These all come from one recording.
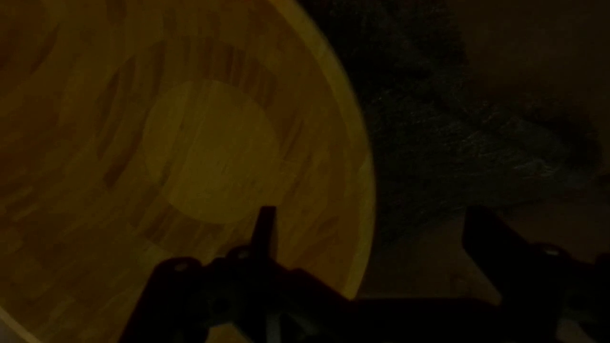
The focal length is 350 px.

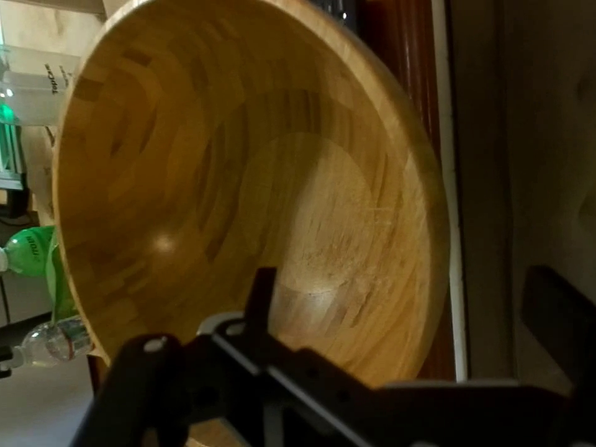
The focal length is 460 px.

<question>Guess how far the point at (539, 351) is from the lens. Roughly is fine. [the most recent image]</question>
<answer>64 cm</answer>
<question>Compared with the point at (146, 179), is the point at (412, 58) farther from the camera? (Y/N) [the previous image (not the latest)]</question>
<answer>N</answer>
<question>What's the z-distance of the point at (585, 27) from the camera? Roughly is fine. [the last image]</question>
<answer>59 cm</answer>
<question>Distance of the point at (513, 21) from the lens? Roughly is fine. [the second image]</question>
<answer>58 cm</answer>
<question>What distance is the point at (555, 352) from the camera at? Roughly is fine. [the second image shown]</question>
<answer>14 cm</answer>
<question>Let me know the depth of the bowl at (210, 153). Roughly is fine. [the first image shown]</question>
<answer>33 cm</answer>
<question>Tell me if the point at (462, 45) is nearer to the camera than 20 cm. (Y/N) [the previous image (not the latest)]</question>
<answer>N</answer>
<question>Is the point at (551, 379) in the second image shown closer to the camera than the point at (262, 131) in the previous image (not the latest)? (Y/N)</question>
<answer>N</answer>
